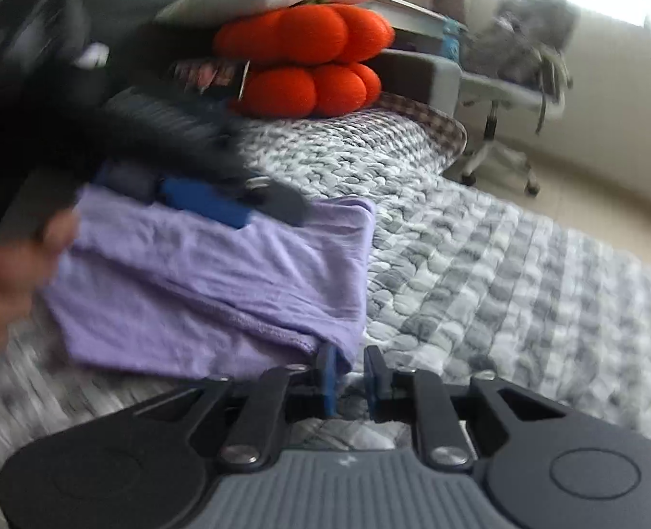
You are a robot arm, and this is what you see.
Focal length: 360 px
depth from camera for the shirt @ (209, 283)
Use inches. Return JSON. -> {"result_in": 8.2}
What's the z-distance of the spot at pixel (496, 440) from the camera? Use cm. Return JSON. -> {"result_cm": 6.3}
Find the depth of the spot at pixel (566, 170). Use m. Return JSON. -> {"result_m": 1.777}
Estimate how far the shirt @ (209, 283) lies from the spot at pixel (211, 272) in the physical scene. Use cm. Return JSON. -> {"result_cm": 1.3}
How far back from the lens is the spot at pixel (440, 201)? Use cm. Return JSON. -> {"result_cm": 33.2}
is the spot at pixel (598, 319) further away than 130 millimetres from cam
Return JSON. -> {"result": true}
